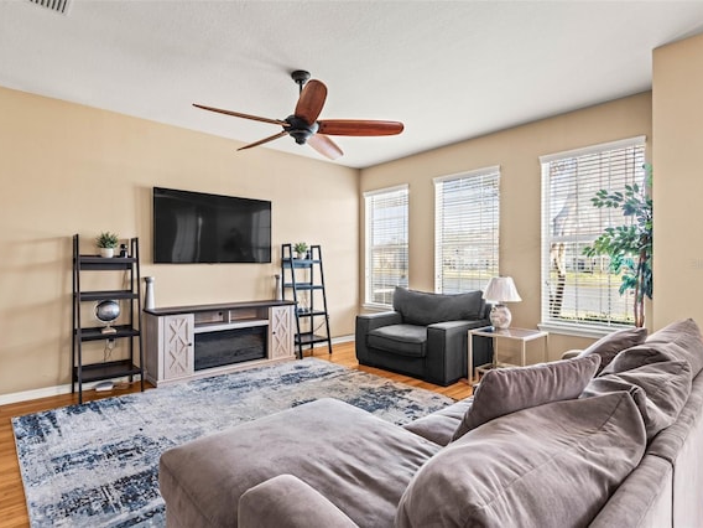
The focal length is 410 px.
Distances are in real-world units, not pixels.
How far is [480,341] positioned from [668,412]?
314cm

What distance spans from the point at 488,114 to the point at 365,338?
2.76 m

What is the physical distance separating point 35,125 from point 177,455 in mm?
3624

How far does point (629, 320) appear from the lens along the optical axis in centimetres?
387

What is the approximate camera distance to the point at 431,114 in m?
4.20

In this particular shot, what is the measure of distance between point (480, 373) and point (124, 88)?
4.37 metres

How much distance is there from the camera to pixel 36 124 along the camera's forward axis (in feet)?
11.9

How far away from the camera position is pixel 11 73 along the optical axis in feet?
10.5

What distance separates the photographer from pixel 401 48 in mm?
2926

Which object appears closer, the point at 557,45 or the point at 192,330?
the point at 557,45

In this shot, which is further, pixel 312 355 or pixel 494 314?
pixel 312 355

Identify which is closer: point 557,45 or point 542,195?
point 557,45

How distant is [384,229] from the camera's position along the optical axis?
6.23 m

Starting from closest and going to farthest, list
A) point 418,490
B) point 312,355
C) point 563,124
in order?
point 418,490 → point 563,124 → point 312,355

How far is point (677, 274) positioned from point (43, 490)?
13.7ft

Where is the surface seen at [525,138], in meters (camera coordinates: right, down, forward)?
(1.90, -1.38, 4.52)

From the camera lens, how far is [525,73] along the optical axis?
10.9 ft

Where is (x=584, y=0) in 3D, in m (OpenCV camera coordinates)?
(1.37, -1.54, 2.42)

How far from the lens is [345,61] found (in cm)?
308

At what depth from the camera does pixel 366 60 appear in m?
3.07

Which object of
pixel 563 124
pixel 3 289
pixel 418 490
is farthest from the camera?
pixel 563 124

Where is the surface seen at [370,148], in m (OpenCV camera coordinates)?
(0.25, -1.51, 5.31)

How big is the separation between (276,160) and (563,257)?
365cm
